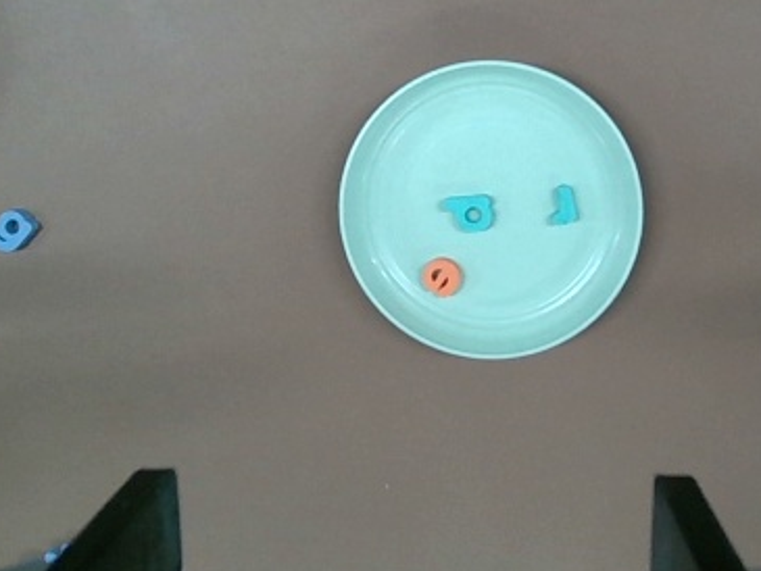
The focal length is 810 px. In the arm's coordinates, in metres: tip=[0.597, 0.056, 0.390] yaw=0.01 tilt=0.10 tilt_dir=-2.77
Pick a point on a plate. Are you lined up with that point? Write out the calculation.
Plate: pixel (493, 169)
Where the gripper would land: (507, 200)
Offset right in the image: about -0.010 m
Offset up in the image: about 0.022 m
Image right, in the arm's axes = (cos(yaw), sin(yaw)) = (cos(0.01), sin(0.01)) = (1.000, 0.010)
Image up, in the arm's axes = (-sin(yaw), cos(yaw)) = (-0.010, 1.000)
Move = offset right * image right + offset up * image up = -0.010 * (1.000, 0.010) + 0.022 * (-0.010, 1.000) = (-0.010, 0.022) m
New position = tip + move = (0.597, 0.056) + (-0.010, 0.022) = (0.587, 0.078) m
Distance to move = sqrt((-0.010)^2 + 0.022^2) = 0.024 m
Lined up (within 0.02 m)? 0.024 >= 0.02, so no
